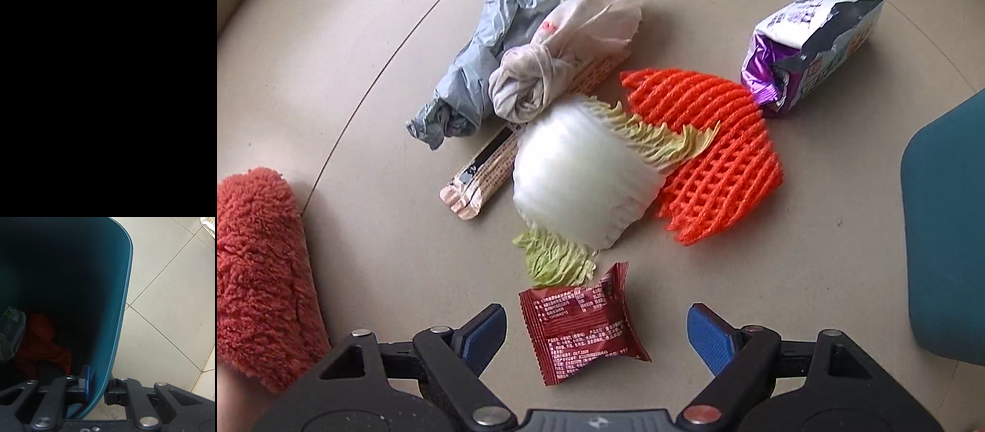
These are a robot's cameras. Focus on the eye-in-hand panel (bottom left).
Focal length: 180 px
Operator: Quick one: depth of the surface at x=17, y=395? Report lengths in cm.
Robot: Maybe 7.3 centimetres.
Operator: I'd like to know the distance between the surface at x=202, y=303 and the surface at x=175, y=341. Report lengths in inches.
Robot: ~7.6 inches
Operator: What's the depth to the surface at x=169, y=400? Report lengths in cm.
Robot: Looks like 7.2 centimetres.
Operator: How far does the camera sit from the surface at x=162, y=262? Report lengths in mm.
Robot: Close to 560 millimetres.
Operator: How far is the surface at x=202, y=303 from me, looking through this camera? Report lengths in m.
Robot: I'd estimate 0.532 metres.
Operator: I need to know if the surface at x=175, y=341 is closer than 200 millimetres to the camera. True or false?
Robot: False
